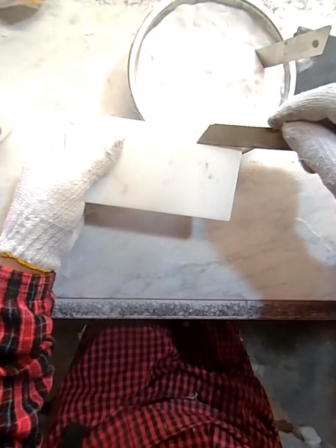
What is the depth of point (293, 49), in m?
0.25
